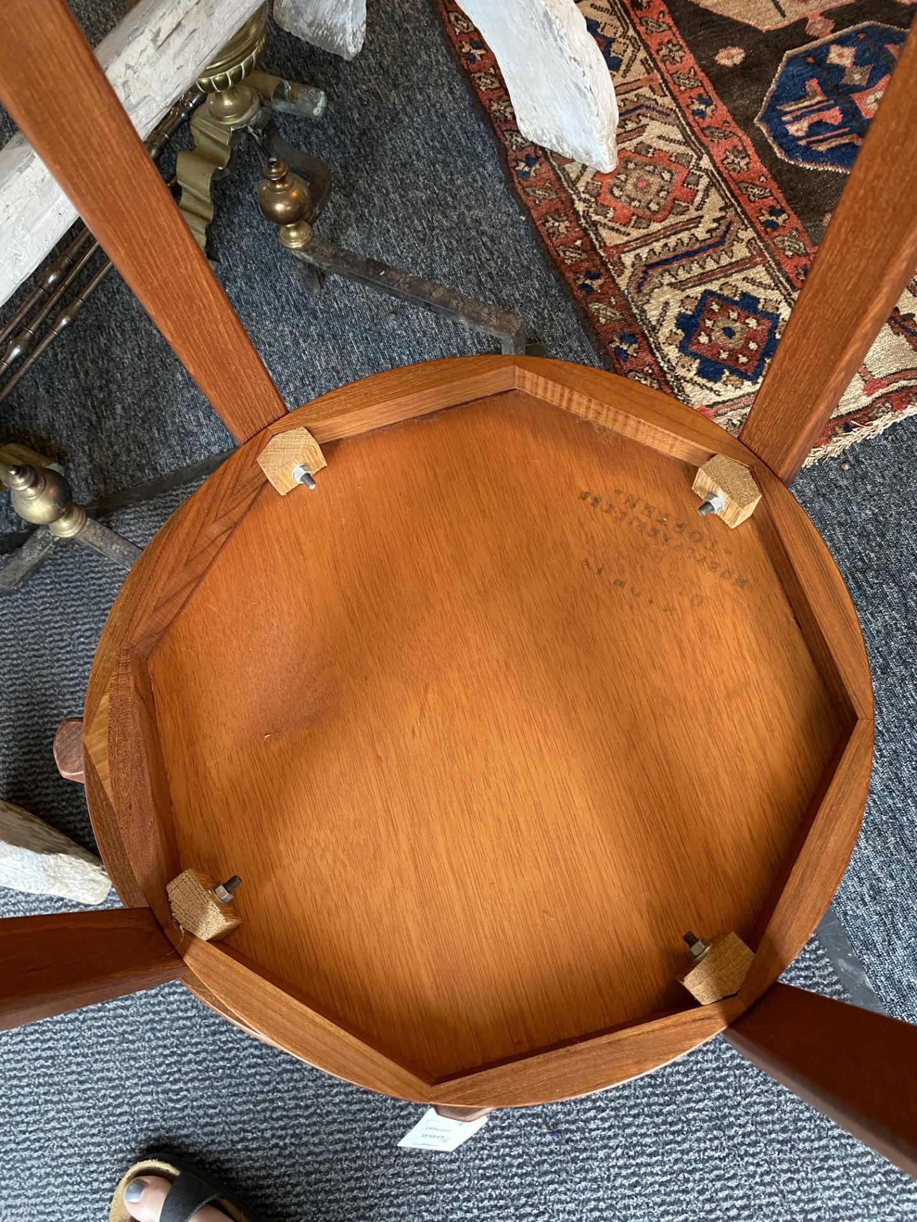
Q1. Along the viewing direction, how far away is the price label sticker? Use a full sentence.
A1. In camera coordinates, the price label sticker has a depth of 86.8 cm.

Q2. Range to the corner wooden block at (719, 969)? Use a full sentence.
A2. The distance from the camera to the corner wooden block at (719, 969) is 72.1 cm.

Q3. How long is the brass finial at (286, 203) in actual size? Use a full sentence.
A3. Measured along its longest side, the brass finial at (286, 203) is about 8.8 cm.

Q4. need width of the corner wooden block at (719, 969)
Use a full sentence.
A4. The estimated width of the corner wooden block at (719, 969) is 2.7 cm.

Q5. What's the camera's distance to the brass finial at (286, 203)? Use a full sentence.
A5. Relative to the camera, the brass finial at (286, 203) sits at a depth of 119.0 cm.

